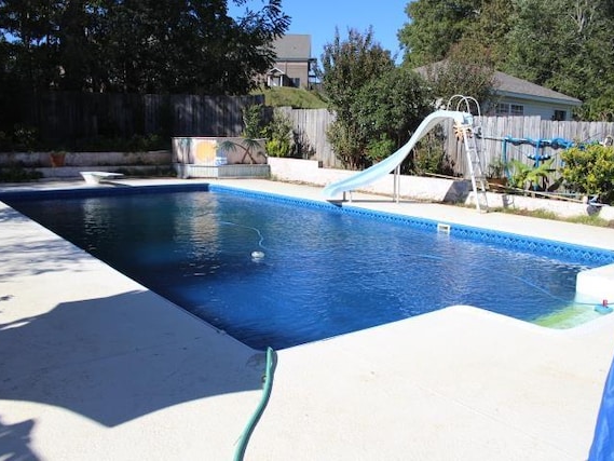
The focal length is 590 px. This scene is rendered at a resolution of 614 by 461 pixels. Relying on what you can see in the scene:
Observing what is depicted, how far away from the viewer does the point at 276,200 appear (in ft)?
44.3

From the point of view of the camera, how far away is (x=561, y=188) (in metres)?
11.1

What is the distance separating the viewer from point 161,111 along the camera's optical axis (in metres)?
19.6

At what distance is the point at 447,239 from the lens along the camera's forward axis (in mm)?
9396

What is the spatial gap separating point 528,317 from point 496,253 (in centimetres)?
276

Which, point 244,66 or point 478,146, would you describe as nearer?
point 478,146

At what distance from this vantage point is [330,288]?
269 inches

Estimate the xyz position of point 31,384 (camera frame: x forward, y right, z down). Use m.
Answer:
(3.34, -1.55, 0.87)

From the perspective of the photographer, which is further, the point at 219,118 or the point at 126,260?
the point at 219,118

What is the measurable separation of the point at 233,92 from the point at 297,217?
40.5 ft

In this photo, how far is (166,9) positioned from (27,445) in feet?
64.3

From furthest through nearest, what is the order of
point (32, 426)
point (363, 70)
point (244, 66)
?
point (244, 66)
point (363, 70)
point (32, 426)

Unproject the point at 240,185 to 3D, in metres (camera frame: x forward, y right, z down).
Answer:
(15.36, -1.73, -1.17)

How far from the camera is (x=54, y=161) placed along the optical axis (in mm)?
16507

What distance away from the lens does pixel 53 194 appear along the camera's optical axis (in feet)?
43.5

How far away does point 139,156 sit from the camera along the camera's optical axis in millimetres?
17739

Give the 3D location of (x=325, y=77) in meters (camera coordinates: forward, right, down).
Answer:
(15.16, 0.47, -3.91)

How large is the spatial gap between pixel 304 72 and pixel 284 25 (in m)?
31.4

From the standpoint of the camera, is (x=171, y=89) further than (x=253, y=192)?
Yes

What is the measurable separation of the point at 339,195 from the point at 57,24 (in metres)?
11.7

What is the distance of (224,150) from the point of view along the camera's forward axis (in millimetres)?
16940

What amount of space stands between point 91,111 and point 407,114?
10.8 metres

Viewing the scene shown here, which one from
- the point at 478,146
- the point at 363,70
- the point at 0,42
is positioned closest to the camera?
the point at 478,146
